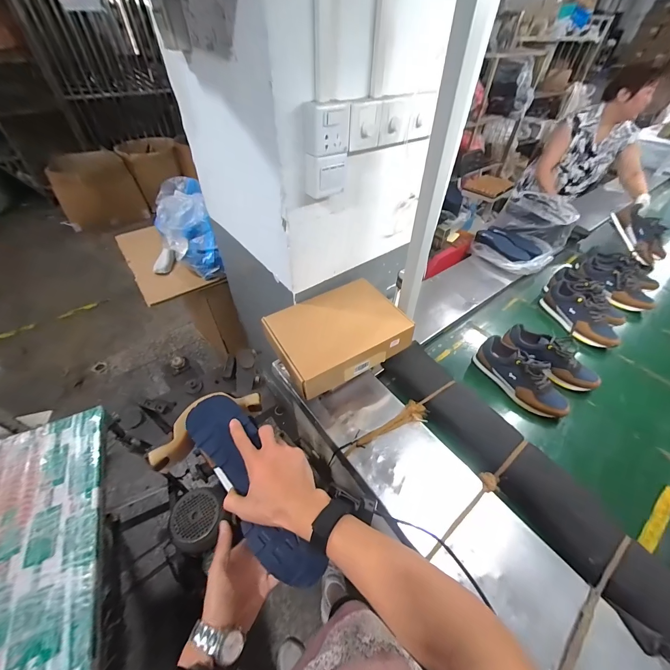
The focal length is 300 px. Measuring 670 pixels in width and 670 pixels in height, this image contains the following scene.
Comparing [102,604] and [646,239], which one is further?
[646,239]

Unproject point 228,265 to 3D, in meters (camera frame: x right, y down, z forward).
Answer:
(-0.514, -0.339, 1.441)

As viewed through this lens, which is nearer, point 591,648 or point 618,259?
point 591,648

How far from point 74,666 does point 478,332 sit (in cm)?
135.9

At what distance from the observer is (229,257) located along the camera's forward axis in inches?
56.29

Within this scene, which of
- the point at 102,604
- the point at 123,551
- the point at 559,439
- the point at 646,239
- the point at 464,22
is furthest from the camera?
the point at 646,239

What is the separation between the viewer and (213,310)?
5.282 feet

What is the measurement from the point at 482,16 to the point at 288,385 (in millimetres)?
905

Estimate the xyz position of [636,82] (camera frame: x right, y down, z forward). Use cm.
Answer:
(134.4, -112.5, 132.7)

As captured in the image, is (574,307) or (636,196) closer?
(574,307)

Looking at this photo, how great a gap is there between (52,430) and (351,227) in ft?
3.243

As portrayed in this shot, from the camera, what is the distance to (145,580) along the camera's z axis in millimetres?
1104

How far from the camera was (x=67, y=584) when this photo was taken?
58.6 cm

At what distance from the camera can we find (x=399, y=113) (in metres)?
0.666

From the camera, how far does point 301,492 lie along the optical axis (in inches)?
15.29

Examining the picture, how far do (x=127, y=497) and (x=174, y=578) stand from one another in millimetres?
375

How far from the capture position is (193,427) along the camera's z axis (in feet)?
1.560

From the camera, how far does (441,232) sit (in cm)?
135.3

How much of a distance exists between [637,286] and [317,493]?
5.182 feet

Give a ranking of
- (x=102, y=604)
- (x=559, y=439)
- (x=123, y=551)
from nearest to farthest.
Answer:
1. (x=559, y=439)
2. (x=102, y=604)
3. (x=123, y=551)

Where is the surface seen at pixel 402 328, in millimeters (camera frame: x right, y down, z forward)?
(189, -19, 826)

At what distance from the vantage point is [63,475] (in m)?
0.735

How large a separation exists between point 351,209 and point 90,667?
1.082 meters
